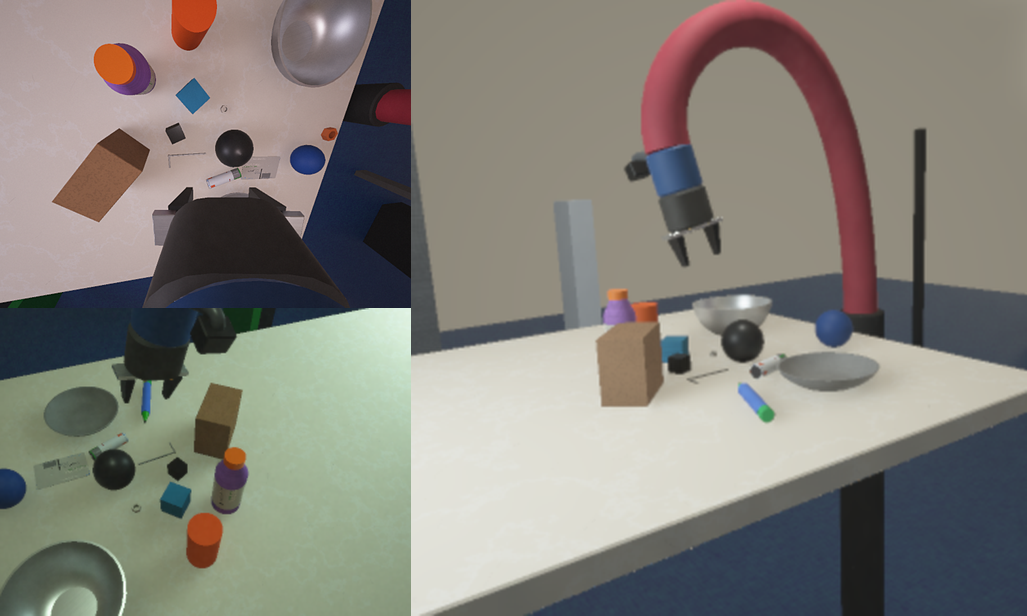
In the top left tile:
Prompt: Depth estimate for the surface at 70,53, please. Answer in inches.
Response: 8.6 in

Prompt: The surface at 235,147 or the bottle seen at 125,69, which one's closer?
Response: the bottle seen at 125,69

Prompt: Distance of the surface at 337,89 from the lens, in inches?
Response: 12.7 in

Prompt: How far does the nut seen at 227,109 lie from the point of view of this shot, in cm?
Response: 28.4 cm

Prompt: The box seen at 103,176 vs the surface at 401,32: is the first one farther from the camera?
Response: no

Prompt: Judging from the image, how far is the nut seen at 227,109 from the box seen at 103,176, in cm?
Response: 21.4 cm

